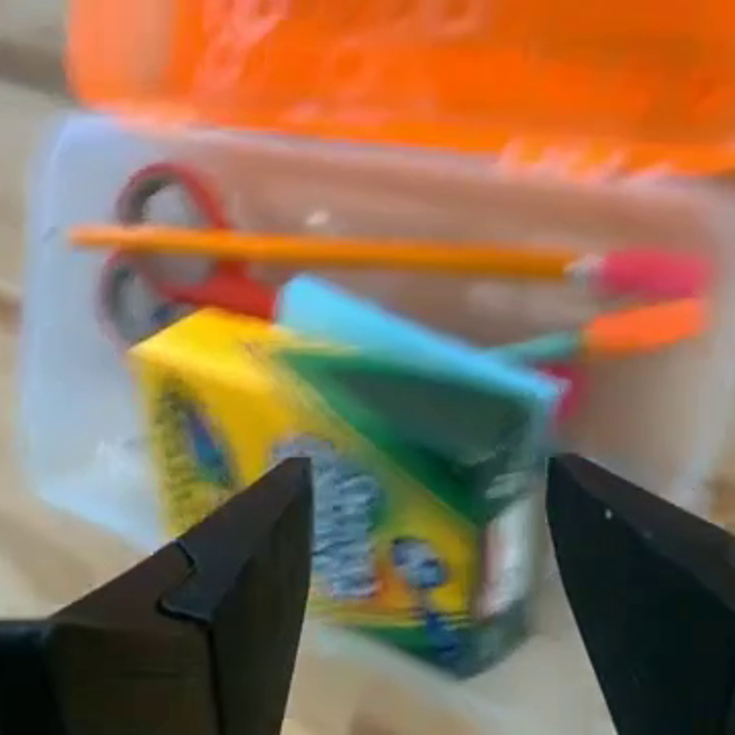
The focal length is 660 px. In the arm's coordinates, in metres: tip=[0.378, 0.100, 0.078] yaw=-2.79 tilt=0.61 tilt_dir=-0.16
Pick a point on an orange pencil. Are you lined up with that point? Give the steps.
Orange pencil: pixel (323, 250)
Going straight down, the gripper lands at: (528, 440)
Error right in the image ~ -0.074 m
Error up in the image ~ 0.047 m
Image right, in the arm's axes = (cos(yaw), sin(yaw)) = (cos(-2.79), sin(-2.79)) = (-0.939, -0.344)
Image up, in the arm's axes = (-sin(yaw), cos(yaw)) = (0.344, -0.939)
Move = error right * image right + error up * image up = -0.074 * (-0.939, -0.344) + 0.047 * (0.344, -0.939) = (0.086, -0.019) m
Goal = tip + move = (0.378, 0.100) + (0.086, -0.019) = (0.464, 0.081) m
Distance to move = sqrt(0.086**2 + (-0.019)**2) = 0.088 m
Lined up (within 0.02 m)? 0.088 >= 0.02, so no
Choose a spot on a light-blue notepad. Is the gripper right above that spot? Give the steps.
Light-blue notepad: pixel (397, 350)
Going straight down, the gripper lands at: (528, 440)
Error right in the image ~ -0.034 m
Error up in the image ~ 0.019 m
Image right, in the arm's axes = (cos(yaw), sin(yaw)) = (cos(-2.79), sin(-2.79)) = (-0.939, -0.344)
Image up, in the arm's axes = (-sin(yaw), cos(yaw)) = (0.344, -0.939)
Move = error right * image right + error up * image up = -0.034 * (-0.939, -0.344) + 0.019 * (0.344, -0.939) = (0.038, -0.006) m
Goal = tip + move = (0.378, 0.100) + (0.038, -0.006) = (0.416, 0.094) m
Distance to move = sqrt(0.038**2 + (-0.006)**2) = 0.038 m
Lined up (within 0.02 m)? 0.038 >= 0.02, so no
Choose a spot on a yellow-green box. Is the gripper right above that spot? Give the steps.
Yellow-green box: pixel (333, 501)
Going straight down, the gripper lands at: (528, 440)
Error right in the image ~ -0.040 m
Error up in the image ~ -0.015 m
Image right, in the arm's axes = (cos(yaw), sin(yaw)) = (cos(-2.79), sin(-2.79)) = (-0.939, -0.344)
Image up, in the arm's axes = (-sin(yaw), cos(yaw)) = (0.344, -0.939)
Move = error right * image right + error up * image up = -0.040 * (-0.939, -0.344) + (-0.015) * (0.344, -0.939) = (0.032, 0.028) m
Goal = tip + move = (0.378, 0.100) + (0.032, 0.028) = (0.410, 0.128) m
Distance to move = sqrt(0.032**2 + 0.028**2) = 0.043 m
Lined up (within 0.02 m)? 0.043 >= 0.02, so no
